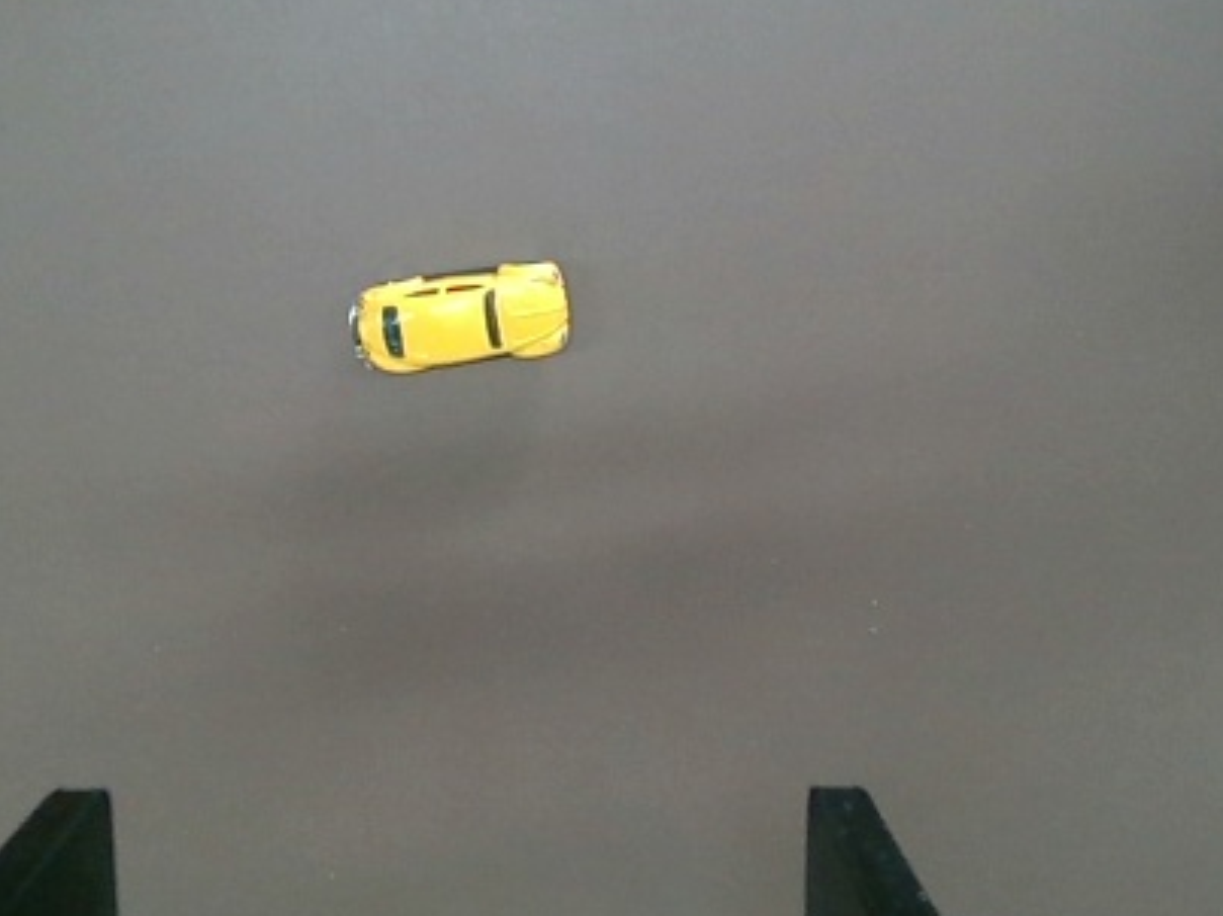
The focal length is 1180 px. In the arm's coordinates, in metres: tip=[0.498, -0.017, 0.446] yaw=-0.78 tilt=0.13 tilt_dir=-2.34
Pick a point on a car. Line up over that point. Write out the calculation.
Car: at (505, 310)
Where the gripper would land: (515, 304)
Error right in the picture ~ -0.005 m
Error up in the picture ~ -0.002 m
Picture right, in the arm's axes = (cos(yaw), sin(yaw)) = (cos(-0.78), sin(-0.78)) = (0.711, -0.703)
Picture up, in the arm's axes = (-sin(yaw), cos(yaw)) = (0.703, 0.711)
Move = error right * picture right + error up * picture up = -0.005 * (0.711, -0.703) + (-0.002) * (0.703, 0.711) = (-0.005, 0.002) m
Goal = tip + move = (0.498, -0.017) + (-0.005, 0.002) = (0.493, -0.015) m
Length of the move = sqrt((-0.005)**2 + 0.002**2) = 0.005 m
Lined up before moving (within 0.02 m)? 0.005 < 0.02, so yes
